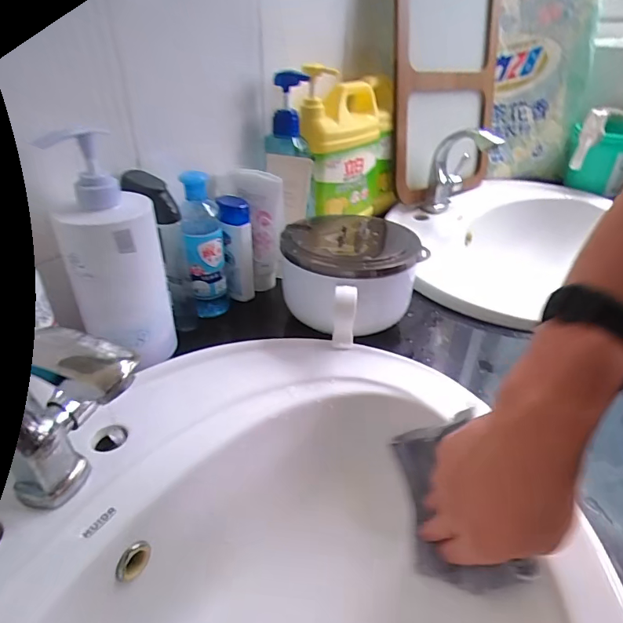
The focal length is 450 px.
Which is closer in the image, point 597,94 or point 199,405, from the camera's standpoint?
point 199,405

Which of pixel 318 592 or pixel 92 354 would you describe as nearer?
pixel 92 354

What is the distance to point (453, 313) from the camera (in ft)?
1.846

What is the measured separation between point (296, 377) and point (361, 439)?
0.086 metres

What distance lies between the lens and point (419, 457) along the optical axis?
40.4 centimetres

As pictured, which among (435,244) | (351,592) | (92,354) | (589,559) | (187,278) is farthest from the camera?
(435,244)

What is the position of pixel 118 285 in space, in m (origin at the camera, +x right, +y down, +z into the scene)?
(-0.167, -0.022, 0.391)

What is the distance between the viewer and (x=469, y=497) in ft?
0.929

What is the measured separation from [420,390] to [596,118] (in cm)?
62.6

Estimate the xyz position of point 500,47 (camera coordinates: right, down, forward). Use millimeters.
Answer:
(367, -514, 879)

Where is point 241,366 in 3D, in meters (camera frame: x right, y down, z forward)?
(-0.070, 0.054, 0.449)

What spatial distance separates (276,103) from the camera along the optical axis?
562 millimetres

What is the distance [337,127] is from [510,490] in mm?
500

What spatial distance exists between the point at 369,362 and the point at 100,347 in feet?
0.900

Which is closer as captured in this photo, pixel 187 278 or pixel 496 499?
pixel 496 499

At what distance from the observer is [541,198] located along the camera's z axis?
0.883 meters

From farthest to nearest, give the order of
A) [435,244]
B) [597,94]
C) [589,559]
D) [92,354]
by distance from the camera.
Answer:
[597,94], [435,244], [589,559], [92,354]

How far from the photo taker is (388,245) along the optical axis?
49.7 cm

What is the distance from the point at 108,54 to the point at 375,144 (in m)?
0.392

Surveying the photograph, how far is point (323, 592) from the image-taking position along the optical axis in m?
0.393

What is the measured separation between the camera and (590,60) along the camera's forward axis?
87.6 cm

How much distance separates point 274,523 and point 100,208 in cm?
31.8

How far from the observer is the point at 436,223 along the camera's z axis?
0.787m
